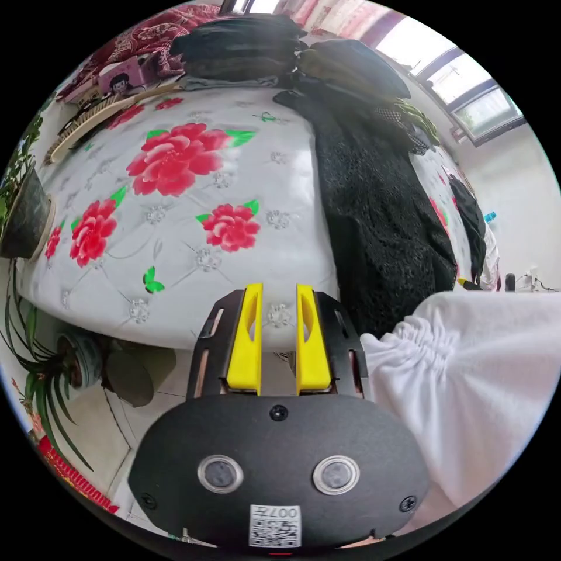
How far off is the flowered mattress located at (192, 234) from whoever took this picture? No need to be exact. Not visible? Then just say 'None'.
20 centimeters.
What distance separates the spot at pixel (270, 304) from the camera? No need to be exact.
21 centimeters.
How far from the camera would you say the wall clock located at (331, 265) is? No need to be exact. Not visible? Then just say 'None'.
None
